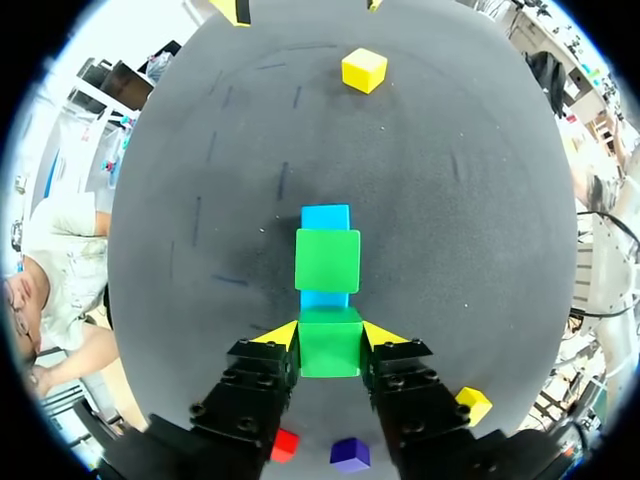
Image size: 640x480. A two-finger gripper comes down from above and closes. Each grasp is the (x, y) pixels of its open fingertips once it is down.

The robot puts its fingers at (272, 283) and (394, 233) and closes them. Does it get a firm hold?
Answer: Yes

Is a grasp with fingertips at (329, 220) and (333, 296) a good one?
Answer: Yes

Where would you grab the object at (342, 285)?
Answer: [[289, 258], [374, 260]]

